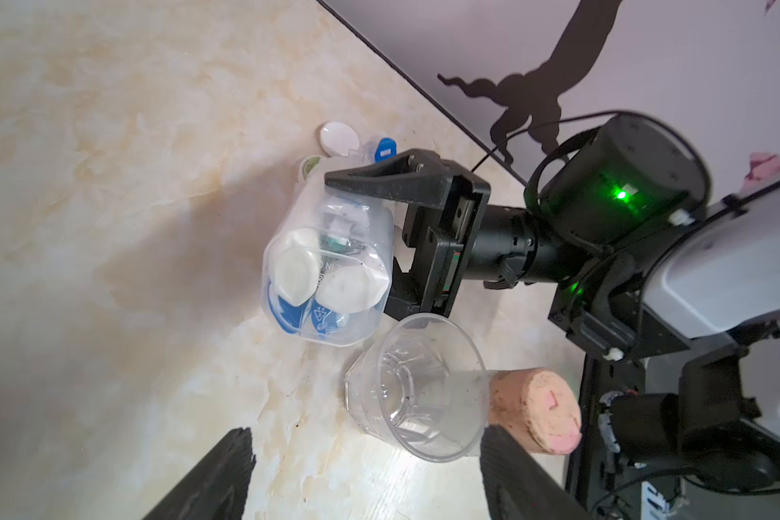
How much lateral travel brings the tool tip in line with the toiletry kit at 297,271? Use a full sentence.
The TCP must translate sideways to align with the toiletry kit at 297,271, by 0.033 m to the left.
Which direction and how far sideways to align the fingertips with the small round white tub at 339,138? Use a full sentence.
Seen from the wrist camera, the small round white tub at 339,138 is offset from the fingertips by 0.029 m to the left.
how far ahead of the gripper tips is the toiletry kit at 297,271 along its axis
Use a full sentence.
Depth-wise, along the approach, the toiletry kit at 297,271 lies in front of the fingers by 0.075 m.
Give me the range from the camera to the small round white tub at 339,138. Use a full sentence.
The depth of the small round white tub at 339,138 is 0.369 m.
In the gripper frame, how far must I translate up or down so I'm aligned with the toiletry kit at 297,271? Use a full sentence.
In the end effector frame, the vertical misalignment between the approach axis and the toiletry kit at 297,271 is 0.017 m up.
